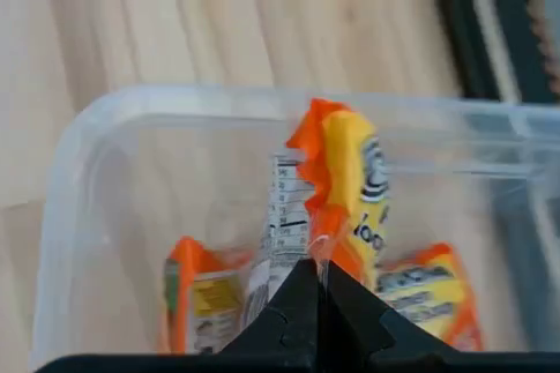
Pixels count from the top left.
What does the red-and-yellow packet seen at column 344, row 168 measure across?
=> 2.7 cm
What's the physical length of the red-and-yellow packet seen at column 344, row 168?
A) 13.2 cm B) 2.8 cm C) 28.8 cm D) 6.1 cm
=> D) 6.1 cm
